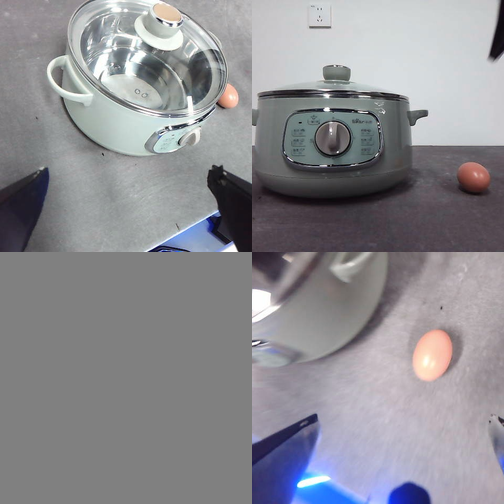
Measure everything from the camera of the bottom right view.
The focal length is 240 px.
Find the depth of the egg located at 433,355. Tell me briefly.
Along the camera's viewing axis, the egg located at 433,355 is 0.268 metres out.
I'm about to grab the egg located at 433,355. How wide is it? Tell me briefly.
The egg located at 433,355 measures 0.043 metres across.
How long is it, the egg located at 433,355? Tell me briefly.
The longest visible dimension of the egg located at 433,355 is 0.061 metres.
